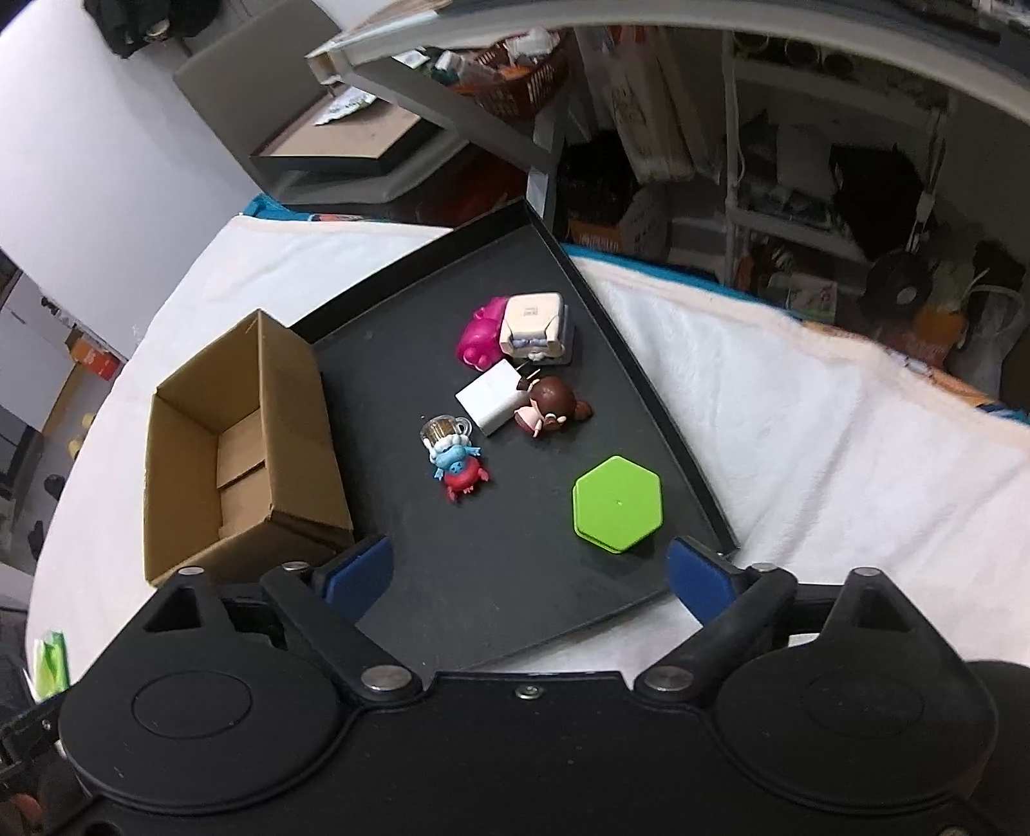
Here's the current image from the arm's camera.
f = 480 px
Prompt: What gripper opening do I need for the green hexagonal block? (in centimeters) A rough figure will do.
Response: 6

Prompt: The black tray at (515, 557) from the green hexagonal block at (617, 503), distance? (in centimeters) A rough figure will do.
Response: 9

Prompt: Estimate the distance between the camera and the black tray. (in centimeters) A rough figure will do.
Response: 31

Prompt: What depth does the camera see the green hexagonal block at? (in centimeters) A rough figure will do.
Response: 25

